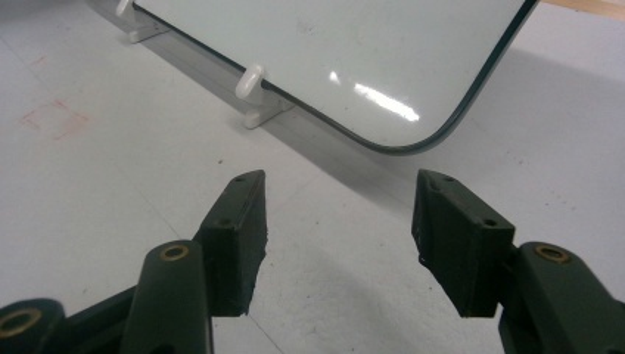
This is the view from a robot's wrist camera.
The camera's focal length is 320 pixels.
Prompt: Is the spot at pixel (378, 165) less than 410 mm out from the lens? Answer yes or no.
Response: Yes

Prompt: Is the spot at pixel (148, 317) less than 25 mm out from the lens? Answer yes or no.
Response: No

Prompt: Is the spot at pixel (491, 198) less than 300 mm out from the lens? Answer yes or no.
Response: Yes

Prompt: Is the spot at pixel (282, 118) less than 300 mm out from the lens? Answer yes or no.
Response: Yes

